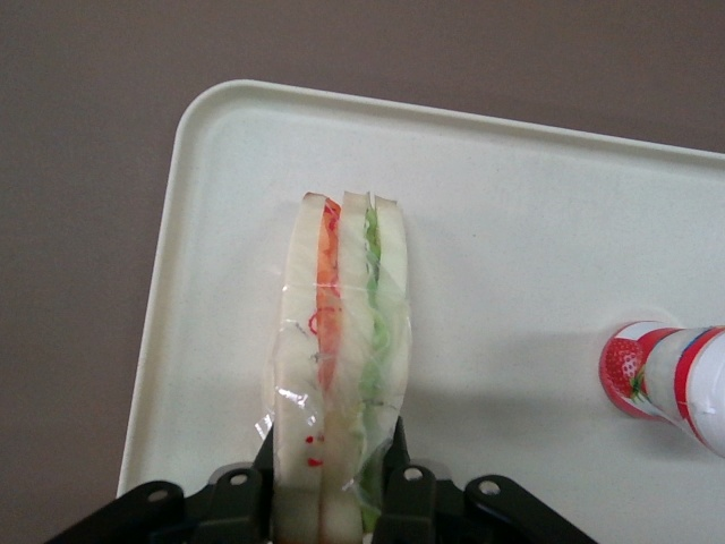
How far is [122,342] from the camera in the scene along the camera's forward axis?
22.0 centimetres

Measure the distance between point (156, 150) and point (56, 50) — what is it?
7.4cm

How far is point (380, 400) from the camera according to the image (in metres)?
0.136

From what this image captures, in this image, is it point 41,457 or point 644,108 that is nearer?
point 41,457

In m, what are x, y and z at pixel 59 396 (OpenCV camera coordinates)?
(-0.153, 0.059, 0.218)

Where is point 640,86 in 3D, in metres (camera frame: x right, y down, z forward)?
(0.151, -0.105, 0.240)

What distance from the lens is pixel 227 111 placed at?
223 millimetres

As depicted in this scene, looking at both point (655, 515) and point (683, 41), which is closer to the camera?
point (655, 515)

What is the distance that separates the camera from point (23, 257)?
0.221 m

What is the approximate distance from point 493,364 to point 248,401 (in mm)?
124

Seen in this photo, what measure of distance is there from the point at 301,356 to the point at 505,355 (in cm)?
12.7

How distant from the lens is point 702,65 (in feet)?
0.794

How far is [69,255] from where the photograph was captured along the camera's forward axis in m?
0.222

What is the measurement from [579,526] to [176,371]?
0.216m

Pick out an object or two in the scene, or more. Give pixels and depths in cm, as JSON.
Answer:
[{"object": "sandwich", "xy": [339, 373], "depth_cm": 13.4}, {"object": "tray", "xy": [522, 204], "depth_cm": 22.8}]

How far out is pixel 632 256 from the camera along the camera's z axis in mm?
229

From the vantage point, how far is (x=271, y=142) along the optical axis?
22.4 cm
